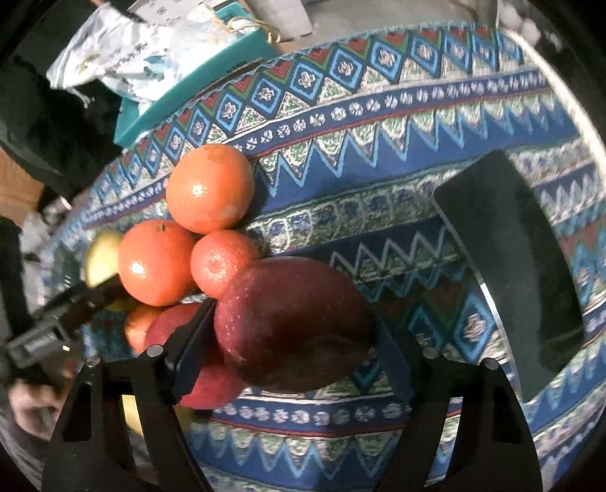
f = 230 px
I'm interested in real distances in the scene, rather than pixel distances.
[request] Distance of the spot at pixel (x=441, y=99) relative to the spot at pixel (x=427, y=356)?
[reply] Roughly 177 millimeters in a straight line.
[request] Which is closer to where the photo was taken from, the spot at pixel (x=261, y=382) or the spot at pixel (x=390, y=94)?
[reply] the spot at pixel (x=261, y=382)
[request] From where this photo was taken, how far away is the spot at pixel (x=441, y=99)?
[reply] Approximately 127 millimeters.
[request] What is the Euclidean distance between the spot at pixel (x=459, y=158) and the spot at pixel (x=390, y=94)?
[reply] ~72 millimeters
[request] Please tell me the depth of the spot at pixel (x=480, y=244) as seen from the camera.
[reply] It's about 103 millimeters away.
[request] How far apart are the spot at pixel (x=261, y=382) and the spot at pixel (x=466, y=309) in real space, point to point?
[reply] It's about 121 millimeters.
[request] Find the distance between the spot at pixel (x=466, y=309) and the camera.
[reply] 107 millimeters.
